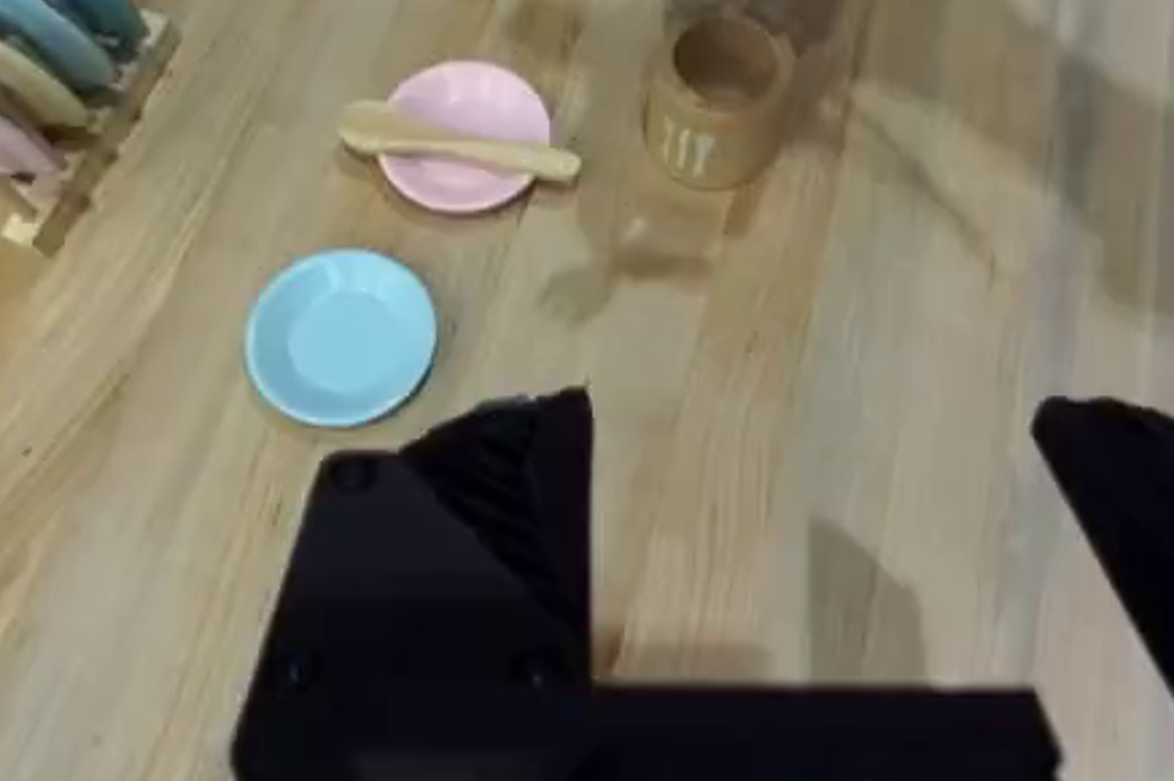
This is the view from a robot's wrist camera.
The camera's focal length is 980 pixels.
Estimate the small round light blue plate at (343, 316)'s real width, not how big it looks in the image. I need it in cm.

about 7.8cm

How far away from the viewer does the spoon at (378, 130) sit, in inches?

about 17.2in

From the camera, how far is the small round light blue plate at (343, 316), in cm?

about 42.0cm

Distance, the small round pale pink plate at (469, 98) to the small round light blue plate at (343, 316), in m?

about 0.120m

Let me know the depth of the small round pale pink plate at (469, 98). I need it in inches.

about 18.0in

